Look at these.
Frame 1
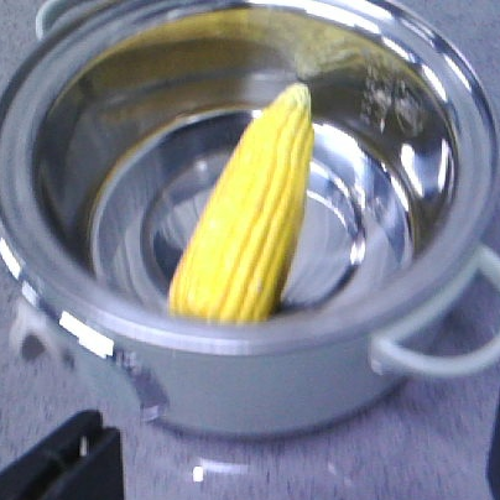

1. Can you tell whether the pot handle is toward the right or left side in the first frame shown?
Right.
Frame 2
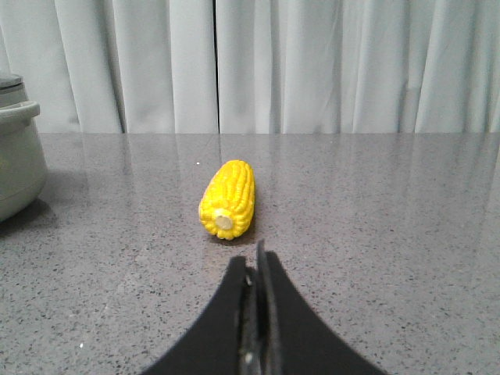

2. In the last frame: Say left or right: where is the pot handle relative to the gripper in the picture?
Left.
